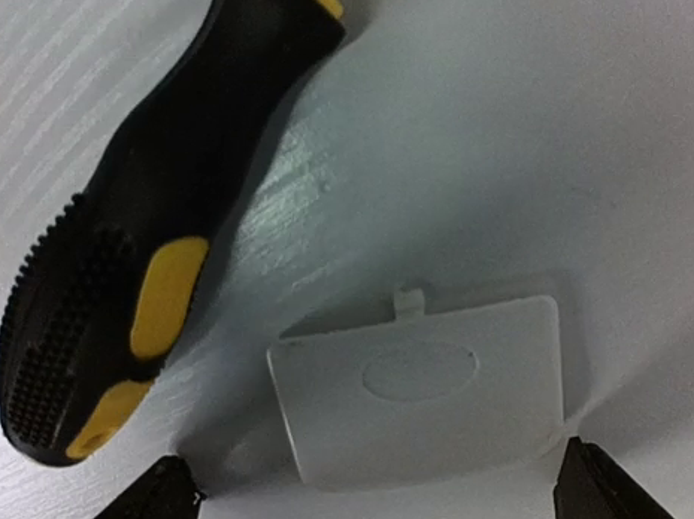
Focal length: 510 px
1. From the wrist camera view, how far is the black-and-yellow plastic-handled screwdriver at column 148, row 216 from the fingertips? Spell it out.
Seven centimetres
